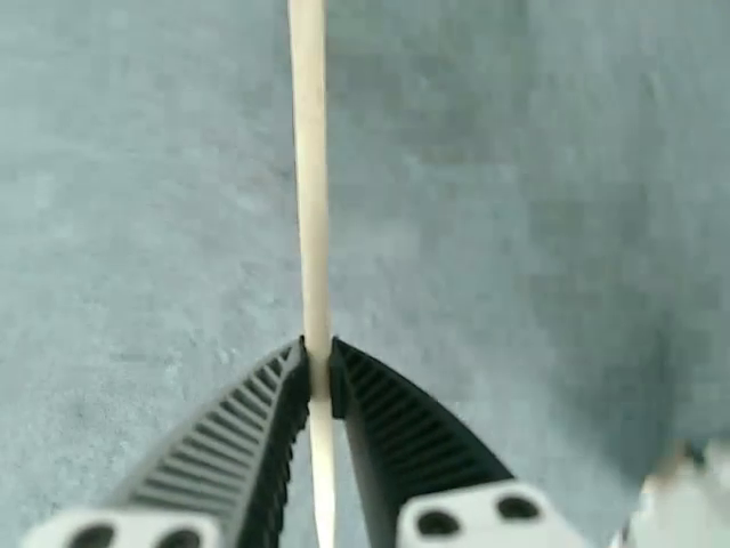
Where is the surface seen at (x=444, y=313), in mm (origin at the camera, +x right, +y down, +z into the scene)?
(43, 19, 268)

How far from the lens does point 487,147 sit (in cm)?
24.9

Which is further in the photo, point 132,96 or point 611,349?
point 132,96

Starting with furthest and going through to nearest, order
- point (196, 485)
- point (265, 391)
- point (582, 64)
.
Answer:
point (582, 64)
point (265, 391)
point (196, 485)

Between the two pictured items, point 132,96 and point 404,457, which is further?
point 132,96

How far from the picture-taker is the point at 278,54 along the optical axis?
11.19 inches

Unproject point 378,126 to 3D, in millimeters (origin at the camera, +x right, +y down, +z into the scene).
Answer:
(8, -78, 268)

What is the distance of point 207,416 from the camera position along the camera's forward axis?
98mm

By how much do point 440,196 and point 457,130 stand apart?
3.3 cm

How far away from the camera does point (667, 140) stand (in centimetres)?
22.1

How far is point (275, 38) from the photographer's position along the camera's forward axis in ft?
0.93

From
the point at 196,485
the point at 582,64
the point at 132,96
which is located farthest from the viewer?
the point at 132,96

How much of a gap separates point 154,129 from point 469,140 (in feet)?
0.62

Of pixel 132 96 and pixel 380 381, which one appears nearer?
pixel 380 381

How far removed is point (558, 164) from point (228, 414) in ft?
0.65

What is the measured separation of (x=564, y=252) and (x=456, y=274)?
0.05 meters

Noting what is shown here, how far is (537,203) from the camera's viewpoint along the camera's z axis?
24.4cm

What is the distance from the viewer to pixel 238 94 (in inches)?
11.63

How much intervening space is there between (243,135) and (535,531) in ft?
0.90

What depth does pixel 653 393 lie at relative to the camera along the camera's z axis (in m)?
0.24

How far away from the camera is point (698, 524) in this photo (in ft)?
0.74

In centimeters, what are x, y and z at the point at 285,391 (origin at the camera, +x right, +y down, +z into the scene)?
(-1.6, 2.4, 10.7)
